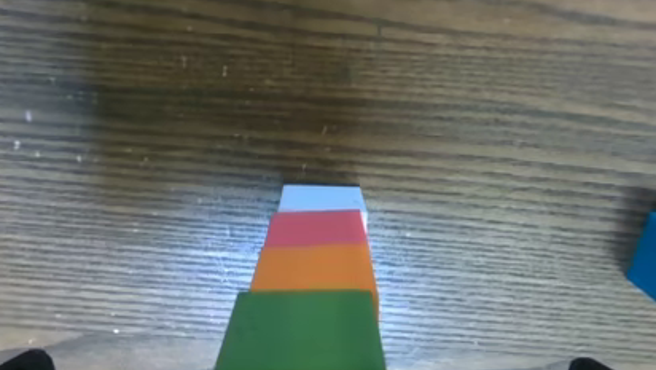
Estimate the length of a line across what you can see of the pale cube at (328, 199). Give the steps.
Actual size ~ 2.7 cm
Opposite edges: (282, 192), (365, 206)
Size in the image = sqrt((365 - 282)**2 + (206 - 192)**2) = 84 px
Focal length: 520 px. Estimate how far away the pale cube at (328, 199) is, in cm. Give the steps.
Distance from the camera = focal length * actual size / size in the image = 520 * 2.7 / 84 = 16.7 cm
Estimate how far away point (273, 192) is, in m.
0.175
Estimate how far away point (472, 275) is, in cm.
18.4
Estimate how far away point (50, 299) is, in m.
0.189
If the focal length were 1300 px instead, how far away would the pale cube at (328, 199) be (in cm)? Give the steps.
Distance from the camera = focal length * actual size / size in the image = 1300 * 2.7 / 84 = 41.8 cm
